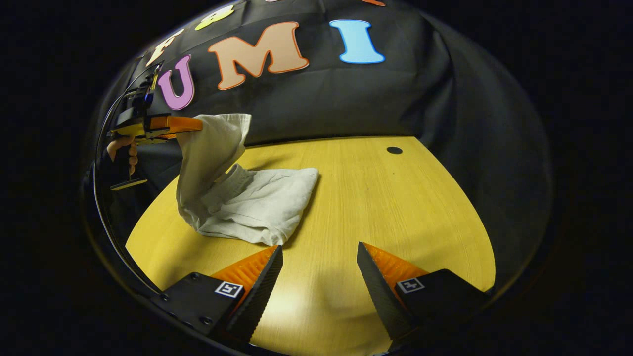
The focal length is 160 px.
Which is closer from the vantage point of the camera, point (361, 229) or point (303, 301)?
point (303, 301)

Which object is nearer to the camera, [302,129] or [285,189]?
[285,189]

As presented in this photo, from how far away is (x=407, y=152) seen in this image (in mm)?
470

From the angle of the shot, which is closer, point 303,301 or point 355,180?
point 303,301

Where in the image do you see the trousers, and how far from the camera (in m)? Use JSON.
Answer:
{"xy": [247, 200], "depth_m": 0.324}

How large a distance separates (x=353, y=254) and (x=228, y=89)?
0.752 m

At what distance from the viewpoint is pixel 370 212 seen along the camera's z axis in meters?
0.302

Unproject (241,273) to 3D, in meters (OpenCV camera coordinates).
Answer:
(-0.055, 0.075, 0.087)

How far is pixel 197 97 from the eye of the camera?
0.479 m

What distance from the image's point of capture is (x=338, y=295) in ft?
0.581

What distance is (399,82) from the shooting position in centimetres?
40.2

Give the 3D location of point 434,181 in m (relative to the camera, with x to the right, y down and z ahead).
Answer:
(0.311, -0.003, 0.337)

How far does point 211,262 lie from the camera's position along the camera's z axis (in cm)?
23.4

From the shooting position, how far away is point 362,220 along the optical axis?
291 millimetres

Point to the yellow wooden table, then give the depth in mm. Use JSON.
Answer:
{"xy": [385, 207], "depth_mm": 305}

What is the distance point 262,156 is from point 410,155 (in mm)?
547

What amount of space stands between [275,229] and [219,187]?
201mm

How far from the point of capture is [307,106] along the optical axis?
0.525m

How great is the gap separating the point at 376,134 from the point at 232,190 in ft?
1.830
